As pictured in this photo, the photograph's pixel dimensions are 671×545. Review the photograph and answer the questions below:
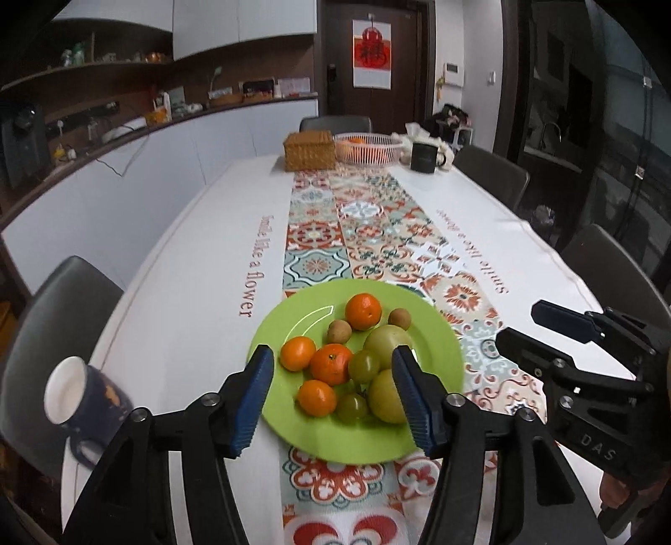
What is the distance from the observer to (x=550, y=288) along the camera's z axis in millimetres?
340

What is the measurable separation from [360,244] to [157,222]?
1.165m

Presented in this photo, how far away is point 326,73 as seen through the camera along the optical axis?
1587 mm

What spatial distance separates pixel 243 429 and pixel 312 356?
0.158 meters

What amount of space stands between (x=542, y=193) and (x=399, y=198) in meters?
2.040

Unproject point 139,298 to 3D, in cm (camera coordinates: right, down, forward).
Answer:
(-31.6, 2.2, 33.5)

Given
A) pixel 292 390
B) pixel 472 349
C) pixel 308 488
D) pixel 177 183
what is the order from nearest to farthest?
pixel 308 488 → pixel 292 390 → pixel 472 349 → pixel 177 183

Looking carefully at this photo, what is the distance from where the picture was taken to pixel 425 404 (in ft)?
0.263

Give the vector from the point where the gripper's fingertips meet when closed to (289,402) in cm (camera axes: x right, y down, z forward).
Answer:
(-3.9, 7.1, 8.4)

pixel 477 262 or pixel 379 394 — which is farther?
pixel 477 262

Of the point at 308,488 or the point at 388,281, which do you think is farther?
the point at 388,281

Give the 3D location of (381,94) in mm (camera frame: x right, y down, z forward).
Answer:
(416, -1634, 1750)

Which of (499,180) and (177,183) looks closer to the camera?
(499,180)

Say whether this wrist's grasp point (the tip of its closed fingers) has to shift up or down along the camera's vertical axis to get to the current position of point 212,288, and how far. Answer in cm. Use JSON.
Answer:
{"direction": "up", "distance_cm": 3.0}

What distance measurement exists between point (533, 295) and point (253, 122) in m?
1.817

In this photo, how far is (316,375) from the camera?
0.730 feet

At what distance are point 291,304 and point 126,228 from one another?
1031 mm

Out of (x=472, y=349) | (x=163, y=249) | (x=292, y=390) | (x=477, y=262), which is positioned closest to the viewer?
(x=292, y=390)

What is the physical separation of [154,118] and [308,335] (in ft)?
5.591

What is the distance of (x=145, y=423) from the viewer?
0.197 ft

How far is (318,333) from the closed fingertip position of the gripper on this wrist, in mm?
154

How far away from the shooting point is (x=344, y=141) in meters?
0.769

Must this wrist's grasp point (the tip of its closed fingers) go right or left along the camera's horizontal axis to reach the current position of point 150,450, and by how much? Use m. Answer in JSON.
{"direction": "left", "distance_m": 0.057}

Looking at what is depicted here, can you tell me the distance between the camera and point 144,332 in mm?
285

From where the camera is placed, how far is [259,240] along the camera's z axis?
44.1 centimetres

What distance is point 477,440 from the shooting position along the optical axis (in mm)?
58

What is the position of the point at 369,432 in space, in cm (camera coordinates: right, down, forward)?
(3.2, 12.5, 19.3)
